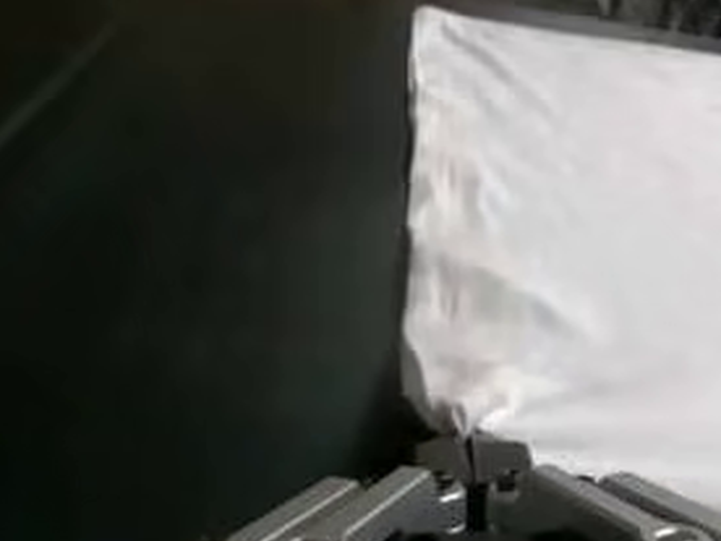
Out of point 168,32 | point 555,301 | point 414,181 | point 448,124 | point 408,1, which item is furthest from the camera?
point 408,1

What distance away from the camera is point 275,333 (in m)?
0.322

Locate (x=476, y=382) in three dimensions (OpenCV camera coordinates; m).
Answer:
(0.040, 0.038, 0.295)

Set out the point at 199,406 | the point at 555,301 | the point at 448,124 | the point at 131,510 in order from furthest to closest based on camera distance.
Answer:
the point at 448,124
the point at 555,301
the point at 199,406
the point at 131,510

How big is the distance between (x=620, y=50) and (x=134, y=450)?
45.1cm

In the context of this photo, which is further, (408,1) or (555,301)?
(408,1)

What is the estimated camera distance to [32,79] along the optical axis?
0.462 metres

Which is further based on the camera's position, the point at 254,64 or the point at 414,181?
the point at 254,64

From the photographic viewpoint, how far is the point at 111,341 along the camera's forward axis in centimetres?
31.2

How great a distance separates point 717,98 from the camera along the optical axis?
1.753 ft

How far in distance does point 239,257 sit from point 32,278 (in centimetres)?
7.8

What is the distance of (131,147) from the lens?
419mm

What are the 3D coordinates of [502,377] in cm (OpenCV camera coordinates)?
(5.0, 3.8, 30.0)

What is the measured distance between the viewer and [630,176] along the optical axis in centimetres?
43.8

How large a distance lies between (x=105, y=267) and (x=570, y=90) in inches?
12.17

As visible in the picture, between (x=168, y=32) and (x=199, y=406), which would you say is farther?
(x=168, y=32)

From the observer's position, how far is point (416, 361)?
0.989 ft

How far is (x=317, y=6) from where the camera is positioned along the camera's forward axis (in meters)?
0.590

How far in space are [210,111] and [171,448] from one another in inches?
8.99

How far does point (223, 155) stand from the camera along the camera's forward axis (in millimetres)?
421

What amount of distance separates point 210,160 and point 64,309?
12.0cm

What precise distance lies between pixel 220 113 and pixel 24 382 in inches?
8.03

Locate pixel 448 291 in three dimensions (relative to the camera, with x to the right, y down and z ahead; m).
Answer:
(0.035, 0.008, 0.343)
